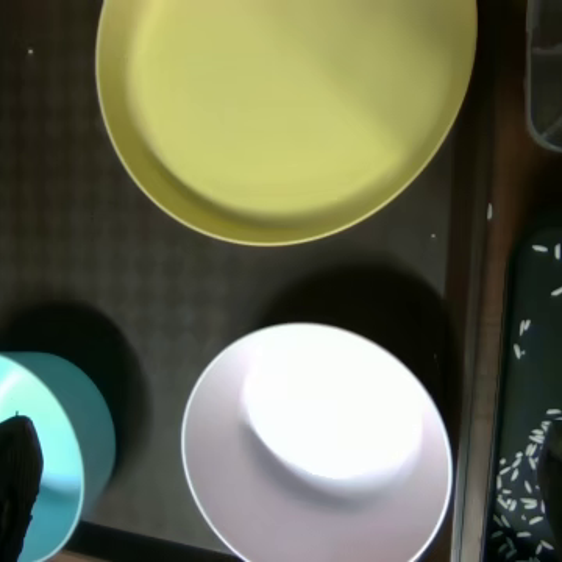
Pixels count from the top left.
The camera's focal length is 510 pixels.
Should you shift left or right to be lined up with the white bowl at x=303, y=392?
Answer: Right.
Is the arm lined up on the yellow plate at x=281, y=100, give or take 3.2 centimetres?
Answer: No.
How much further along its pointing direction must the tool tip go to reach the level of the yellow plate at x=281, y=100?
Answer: 0.196 metres.
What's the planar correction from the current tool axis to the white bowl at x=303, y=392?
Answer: 0.010 metres to the right / 0.092 metres down.
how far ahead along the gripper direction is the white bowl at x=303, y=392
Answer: 0.143 metres.
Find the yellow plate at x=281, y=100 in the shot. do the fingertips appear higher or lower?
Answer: Lower.
